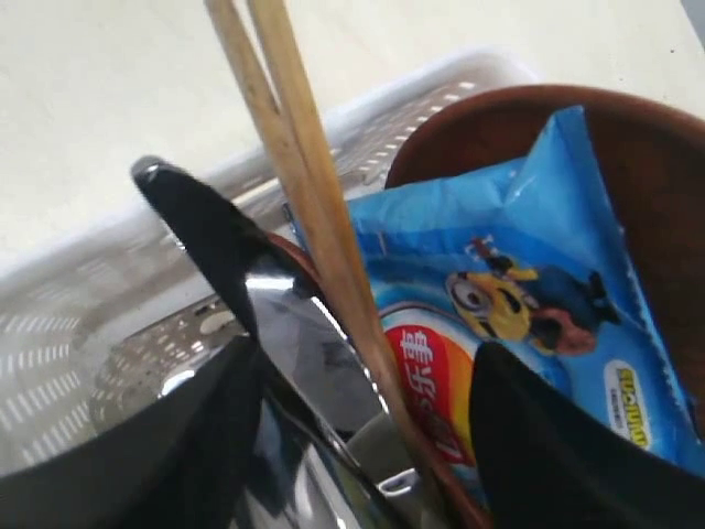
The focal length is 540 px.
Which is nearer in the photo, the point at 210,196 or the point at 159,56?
the point at 210,196

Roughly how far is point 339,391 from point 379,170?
0.322ft

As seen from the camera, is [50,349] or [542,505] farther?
[50,349]

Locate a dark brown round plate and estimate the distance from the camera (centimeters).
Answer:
(650,198), 10.8 centimeters

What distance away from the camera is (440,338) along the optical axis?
0.15m

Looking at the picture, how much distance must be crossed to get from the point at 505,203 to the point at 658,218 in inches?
1.16

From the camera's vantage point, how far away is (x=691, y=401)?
11.4 cm

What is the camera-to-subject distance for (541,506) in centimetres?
8.0

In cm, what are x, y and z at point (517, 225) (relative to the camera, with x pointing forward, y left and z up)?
(11.4, -3.5, 0.4)

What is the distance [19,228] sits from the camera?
0.17 metres

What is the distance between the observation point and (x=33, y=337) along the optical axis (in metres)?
0.17

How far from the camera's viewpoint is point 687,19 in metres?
0.29

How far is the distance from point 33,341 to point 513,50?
21.9 centimetres

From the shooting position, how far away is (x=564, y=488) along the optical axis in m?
0.07

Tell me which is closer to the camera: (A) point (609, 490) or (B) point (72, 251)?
(A) point (609, 490)

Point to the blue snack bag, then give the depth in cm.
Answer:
[529, 287], 12.1 cm

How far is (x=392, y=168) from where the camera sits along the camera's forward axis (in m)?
0.17

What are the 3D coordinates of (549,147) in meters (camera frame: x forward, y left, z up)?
(0.108, -0.039, 0.019)
